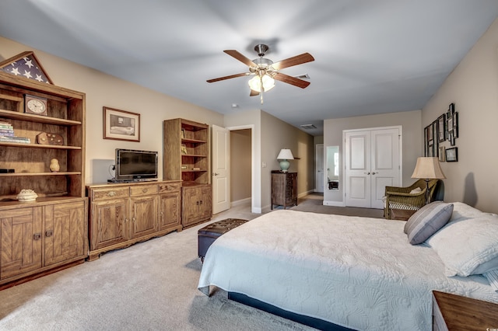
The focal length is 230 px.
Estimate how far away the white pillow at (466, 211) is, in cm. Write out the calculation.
Edge pixels: (450, 220), (486, 213)
Real span ≈ 28.4 cm
Span in pixels = sqrt((486 - 450)^2 + (220 - 213)^2) = 37 px
Depth = focal length * real span / span in pixels = 230 * 28.4 / 37 = 176.5 cm
